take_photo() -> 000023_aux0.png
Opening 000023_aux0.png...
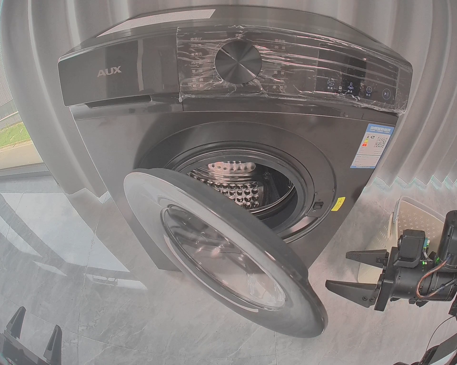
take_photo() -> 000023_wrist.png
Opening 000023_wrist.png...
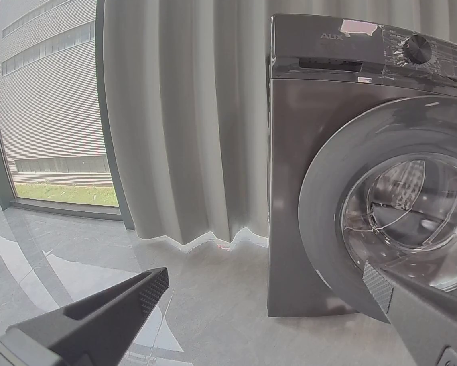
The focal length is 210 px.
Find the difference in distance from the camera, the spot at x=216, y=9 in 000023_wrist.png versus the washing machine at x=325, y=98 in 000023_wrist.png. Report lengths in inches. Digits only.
10.2
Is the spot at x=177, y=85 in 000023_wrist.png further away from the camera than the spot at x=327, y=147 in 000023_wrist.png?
Yes
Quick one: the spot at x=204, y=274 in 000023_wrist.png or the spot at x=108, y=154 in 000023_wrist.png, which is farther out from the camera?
spot at x=108, y=154 in 000023_wrist.png
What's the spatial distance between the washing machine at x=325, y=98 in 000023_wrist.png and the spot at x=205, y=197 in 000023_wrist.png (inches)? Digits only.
28.3
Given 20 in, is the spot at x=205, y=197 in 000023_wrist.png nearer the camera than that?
No
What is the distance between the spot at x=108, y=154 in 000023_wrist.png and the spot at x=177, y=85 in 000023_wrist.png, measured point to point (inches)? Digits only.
21.0
